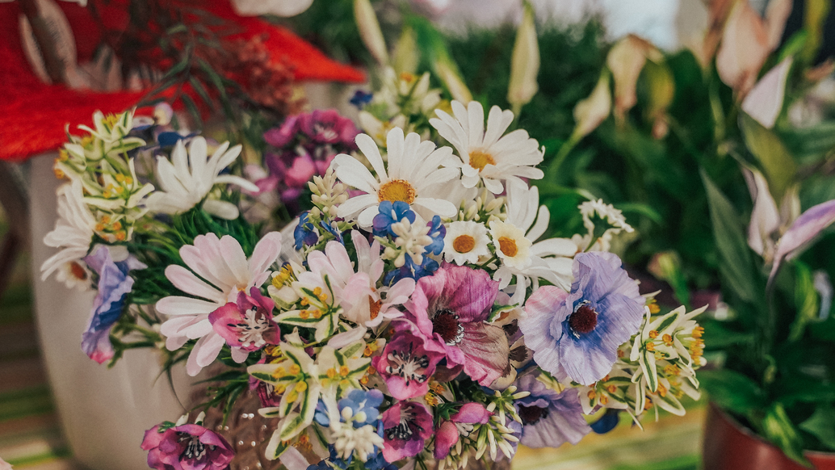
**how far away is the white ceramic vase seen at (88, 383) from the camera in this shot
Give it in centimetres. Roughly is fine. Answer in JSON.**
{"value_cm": 76}

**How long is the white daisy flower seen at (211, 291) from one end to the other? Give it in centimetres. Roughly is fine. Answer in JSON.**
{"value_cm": 8}

